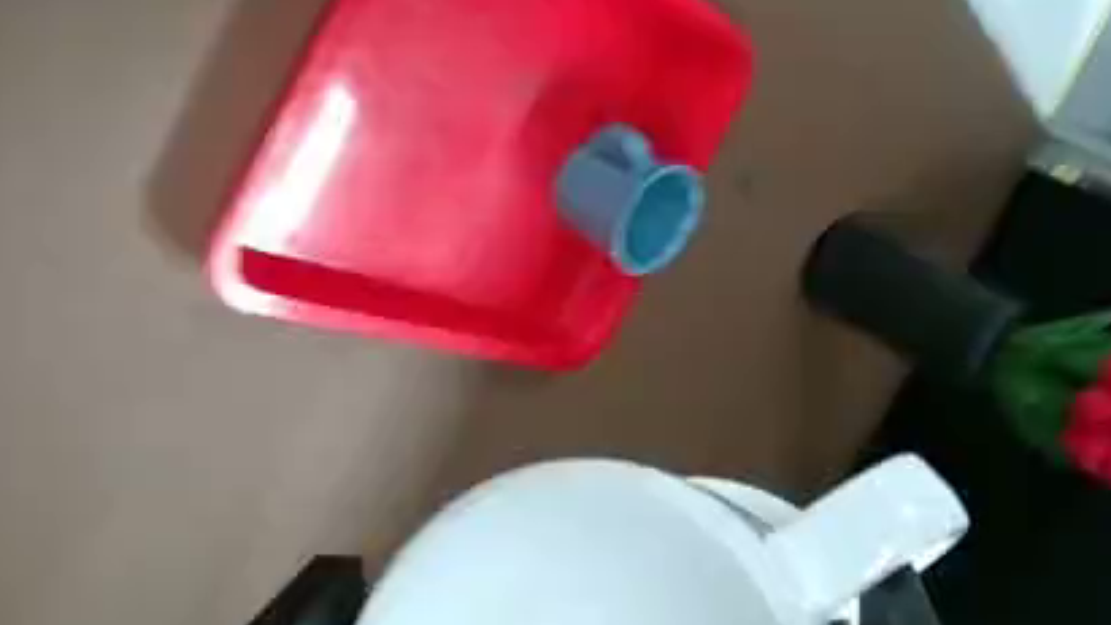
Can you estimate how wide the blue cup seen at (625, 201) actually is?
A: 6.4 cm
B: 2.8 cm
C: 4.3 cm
A
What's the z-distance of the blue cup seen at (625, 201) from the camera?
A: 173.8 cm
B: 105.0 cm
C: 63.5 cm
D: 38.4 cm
C
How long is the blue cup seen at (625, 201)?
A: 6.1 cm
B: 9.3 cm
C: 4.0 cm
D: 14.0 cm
B
